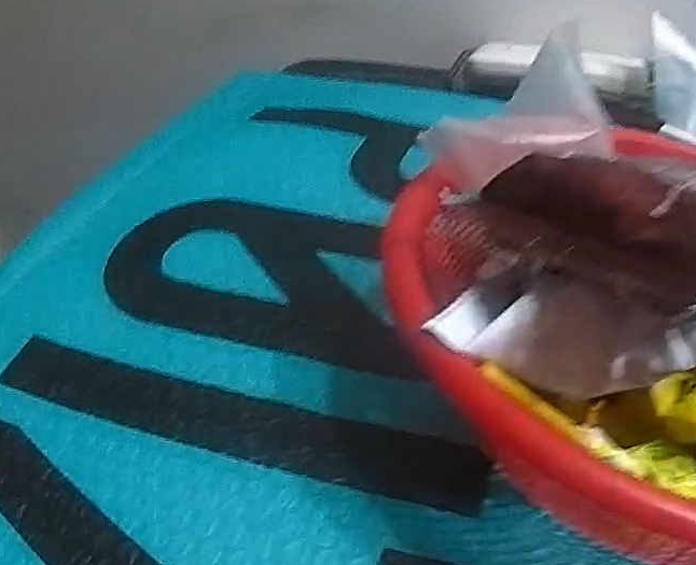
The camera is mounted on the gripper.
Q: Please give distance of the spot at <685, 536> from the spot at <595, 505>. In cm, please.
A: 1.8 cm
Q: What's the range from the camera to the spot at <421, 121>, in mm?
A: 363 mm
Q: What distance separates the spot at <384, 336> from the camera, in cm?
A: 22.7 cm
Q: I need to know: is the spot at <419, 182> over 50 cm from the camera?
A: No
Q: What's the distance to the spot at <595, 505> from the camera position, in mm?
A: 109 mm
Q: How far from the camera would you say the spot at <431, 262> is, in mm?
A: 162 mm
